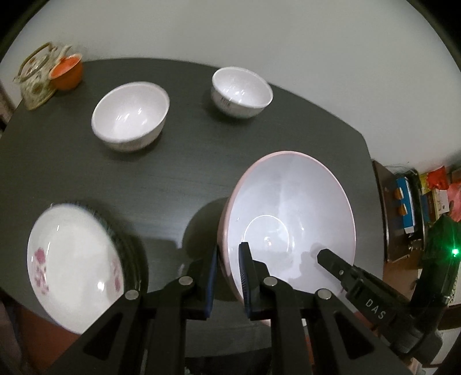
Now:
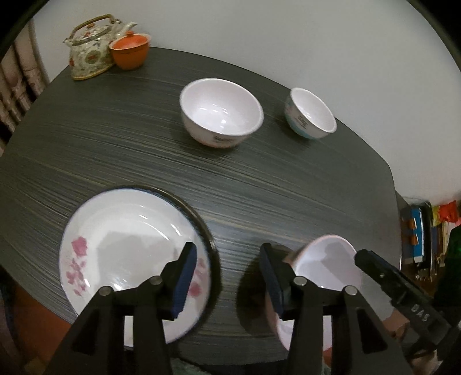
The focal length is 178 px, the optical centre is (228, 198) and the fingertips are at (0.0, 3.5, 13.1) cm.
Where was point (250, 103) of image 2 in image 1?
[157, 99]
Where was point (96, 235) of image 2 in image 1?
[50, 245]
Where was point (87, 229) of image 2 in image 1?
[43, 241]
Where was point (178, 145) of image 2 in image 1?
[106, 155]
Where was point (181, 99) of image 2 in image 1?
[93, 118]
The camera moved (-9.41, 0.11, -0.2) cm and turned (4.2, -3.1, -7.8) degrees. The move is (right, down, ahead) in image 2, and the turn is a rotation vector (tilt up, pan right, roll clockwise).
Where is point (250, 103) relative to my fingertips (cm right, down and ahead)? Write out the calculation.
In image 1: (157, 99)
Lens distortion: too large to triangulate
Estimated depth ≈ 23.0 cm
Right of the camera ≈ 3.2 cm
Down from the camera ≈ -13.7 cm
From the fingertips = (right, down, depth) − fingertips = (3.2, -13.7, 23.0) − (0.0, 3.5, 13.1) = (3.2, -17.2, 9.9) cm
Is that point where the fingertips would close? no
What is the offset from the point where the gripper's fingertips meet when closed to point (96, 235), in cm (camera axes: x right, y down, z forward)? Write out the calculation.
In image 1: (50, 245)
Lens distortion: too large to triangulate
Estimated depth ≈ 14.9 cm
Right of the camera ≈ -14.1 cm
Down from the camera ≈ 4.0 cm
From the fingertips = (right, down, depth) − fingertips = (-14.1, 4.0, 14.9) − (0.0, 3.5, 13.1) = (-14.1, 0.5, 1.8) cm
Is that point where the fingertips would close? no
